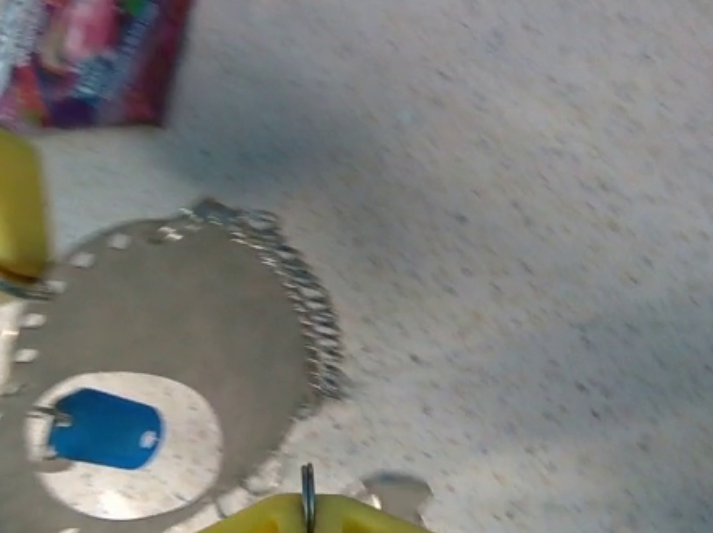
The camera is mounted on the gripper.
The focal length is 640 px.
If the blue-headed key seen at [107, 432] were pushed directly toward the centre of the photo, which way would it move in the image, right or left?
right
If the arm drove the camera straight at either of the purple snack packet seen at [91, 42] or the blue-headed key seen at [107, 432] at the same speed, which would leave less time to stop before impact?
the blue-headed key
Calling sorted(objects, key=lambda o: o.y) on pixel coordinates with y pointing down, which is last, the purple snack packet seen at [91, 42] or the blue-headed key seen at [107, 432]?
the blue-headed key
